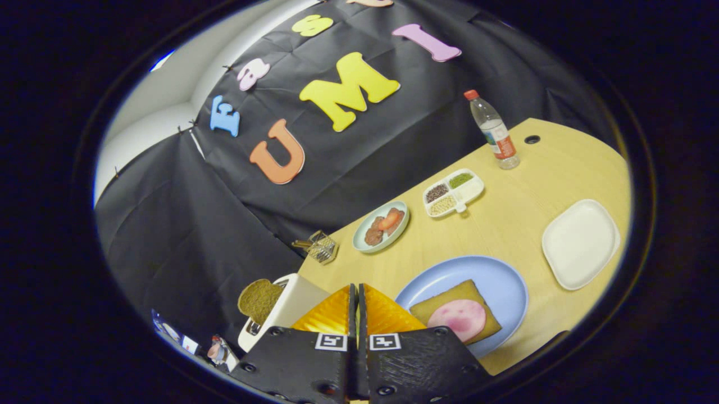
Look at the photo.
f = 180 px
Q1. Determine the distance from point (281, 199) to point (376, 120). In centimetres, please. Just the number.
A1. 67.2

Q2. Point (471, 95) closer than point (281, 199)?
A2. Yes

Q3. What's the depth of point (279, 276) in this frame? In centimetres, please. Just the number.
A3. 89.8

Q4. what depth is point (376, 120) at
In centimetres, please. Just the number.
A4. 66.8

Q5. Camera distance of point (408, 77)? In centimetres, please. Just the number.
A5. 53.7

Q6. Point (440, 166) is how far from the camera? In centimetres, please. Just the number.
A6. 70.9

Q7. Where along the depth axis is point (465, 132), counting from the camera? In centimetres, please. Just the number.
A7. 61.1

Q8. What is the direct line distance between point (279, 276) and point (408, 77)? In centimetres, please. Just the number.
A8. 132.7

